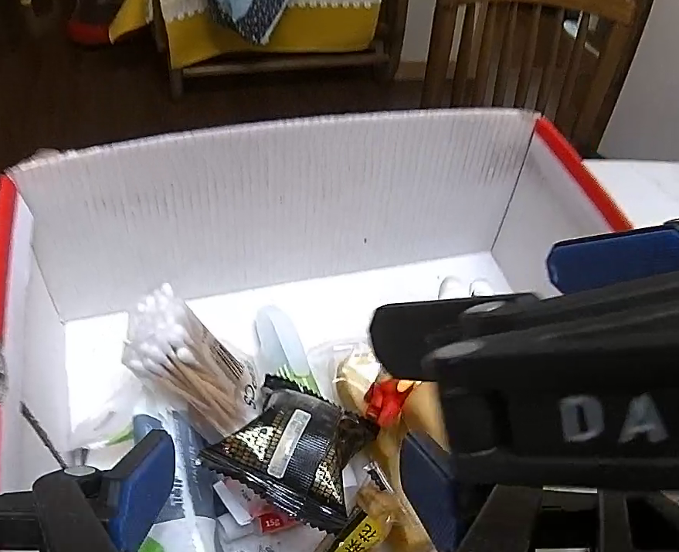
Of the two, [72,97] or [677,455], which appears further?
[72,97]

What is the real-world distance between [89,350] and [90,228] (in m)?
0.07

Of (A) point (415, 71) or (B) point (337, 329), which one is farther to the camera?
(A) point (415, 71)

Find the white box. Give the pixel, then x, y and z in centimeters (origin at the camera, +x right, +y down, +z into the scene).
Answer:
(264, 206), at (-3.8, -3.6, 29.3)

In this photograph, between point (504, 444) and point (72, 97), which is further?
point (72, 97)

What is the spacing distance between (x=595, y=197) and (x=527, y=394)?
0.731 ft

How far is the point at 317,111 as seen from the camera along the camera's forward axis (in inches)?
70.63

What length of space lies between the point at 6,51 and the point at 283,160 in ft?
7.94

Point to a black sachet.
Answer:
[295,458]

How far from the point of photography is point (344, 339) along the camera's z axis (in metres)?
0.32

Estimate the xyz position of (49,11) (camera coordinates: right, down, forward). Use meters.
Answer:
(-1.368, -1.308, 2.339)

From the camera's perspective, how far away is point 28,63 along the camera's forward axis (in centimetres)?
195.8

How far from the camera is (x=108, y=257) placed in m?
0.28

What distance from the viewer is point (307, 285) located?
1.118ft

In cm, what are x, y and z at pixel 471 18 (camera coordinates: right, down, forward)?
(22.7, -43.0, 88.6)

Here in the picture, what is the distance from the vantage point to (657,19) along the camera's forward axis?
904mm

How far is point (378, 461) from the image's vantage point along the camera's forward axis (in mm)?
242

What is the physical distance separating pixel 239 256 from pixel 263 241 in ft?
0.05

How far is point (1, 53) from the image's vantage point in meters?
2.03
